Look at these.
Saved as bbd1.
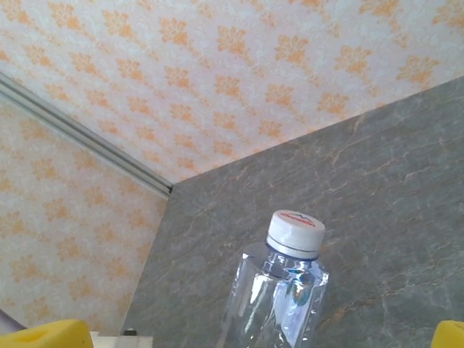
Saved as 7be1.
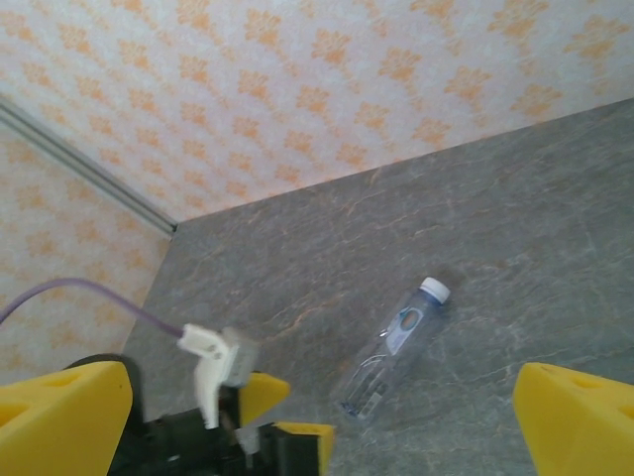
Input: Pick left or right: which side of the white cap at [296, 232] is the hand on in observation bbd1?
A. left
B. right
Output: A
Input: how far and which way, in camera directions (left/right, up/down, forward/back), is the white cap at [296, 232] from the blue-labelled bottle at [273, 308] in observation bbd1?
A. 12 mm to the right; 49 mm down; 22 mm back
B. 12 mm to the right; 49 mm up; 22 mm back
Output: B
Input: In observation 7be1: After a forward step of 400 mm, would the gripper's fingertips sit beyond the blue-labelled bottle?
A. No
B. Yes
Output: B
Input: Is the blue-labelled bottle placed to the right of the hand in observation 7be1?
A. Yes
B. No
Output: A
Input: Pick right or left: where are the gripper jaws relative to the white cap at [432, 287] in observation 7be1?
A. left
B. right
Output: A
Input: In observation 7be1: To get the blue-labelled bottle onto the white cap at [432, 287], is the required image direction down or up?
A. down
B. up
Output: B
